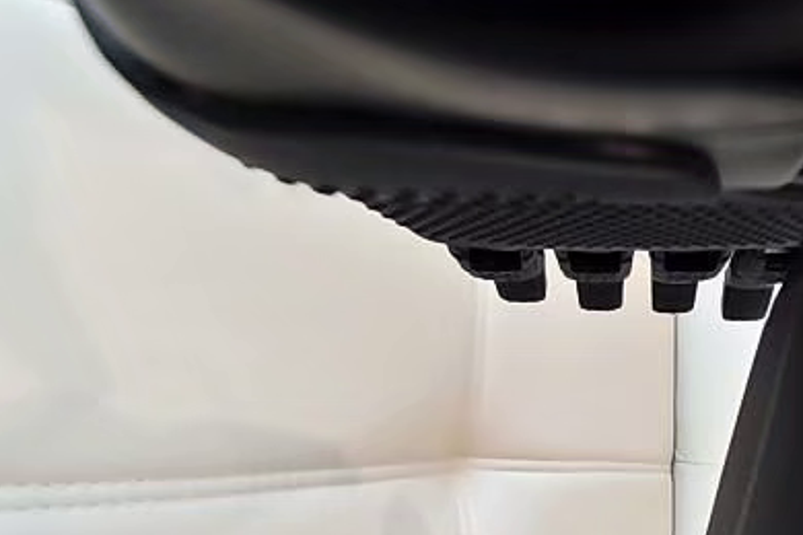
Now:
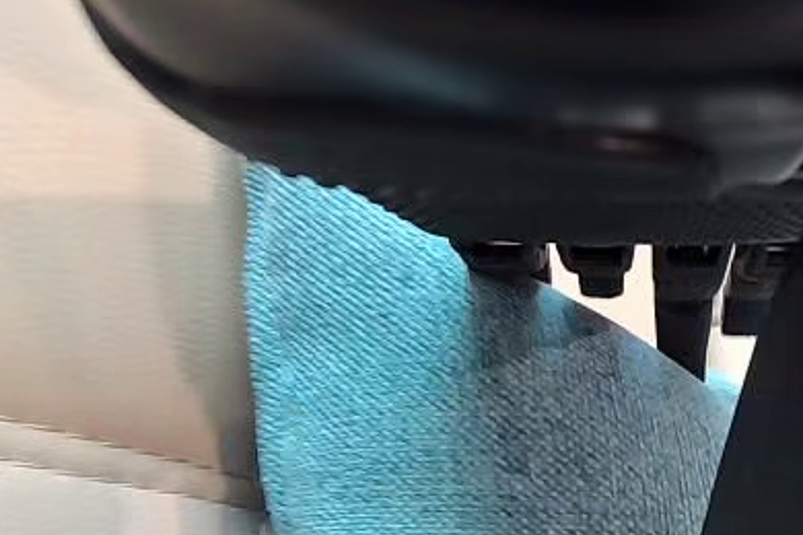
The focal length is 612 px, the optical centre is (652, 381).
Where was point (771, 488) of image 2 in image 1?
on the gripper
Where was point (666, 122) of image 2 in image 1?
on the gripper
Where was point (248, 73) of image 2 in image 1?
on the gripper
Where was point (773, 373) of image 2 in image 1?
on the gripper
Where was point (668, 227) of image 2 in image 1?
on the gripper
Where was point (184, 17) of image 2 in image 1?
on the gripper
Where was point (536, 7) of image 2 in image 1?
on the gripper
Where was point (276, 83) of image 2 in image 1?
on the gripper
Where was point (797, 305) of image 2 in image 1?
on the gripper
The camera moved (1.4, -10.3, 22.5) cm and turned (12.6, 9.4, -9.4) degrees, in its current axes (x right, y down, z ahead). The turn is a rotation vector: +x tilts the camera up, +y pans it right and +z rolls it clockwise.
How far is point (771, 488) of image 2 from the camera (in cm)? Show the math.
Match in image 1: it moves with the camera, so can't triangulate
Depth ~ 5.9 cm
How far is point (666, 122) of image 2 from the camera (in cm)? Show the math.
Match in image 1: it moves with the camera, so can't triangulate
Depth ~ 4.7 cm
